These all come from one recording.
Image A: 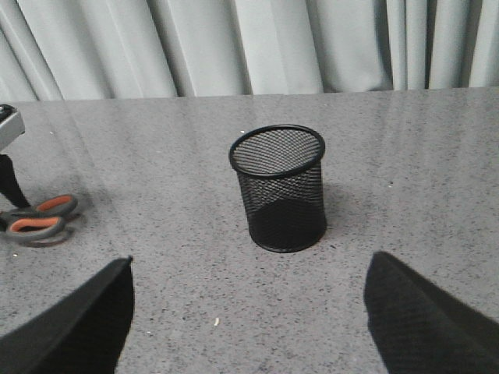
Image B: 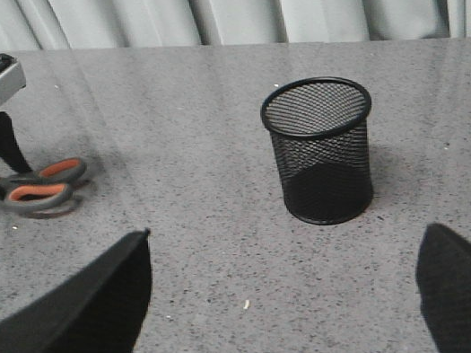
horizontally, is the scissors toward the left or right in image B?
Left
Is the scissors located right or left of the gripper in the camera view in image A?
Left
